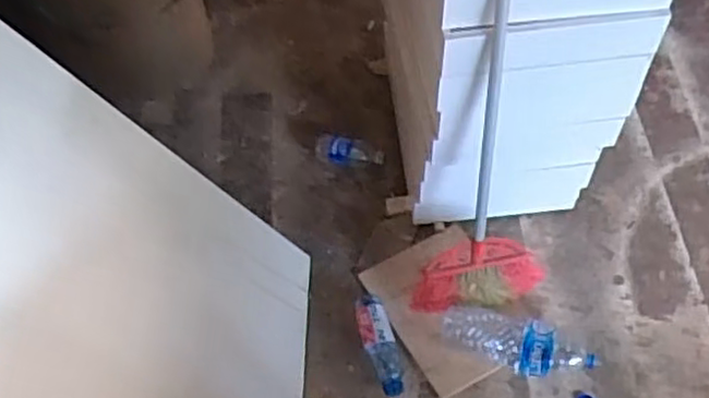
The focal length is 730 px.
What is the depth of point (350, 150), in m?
1.70
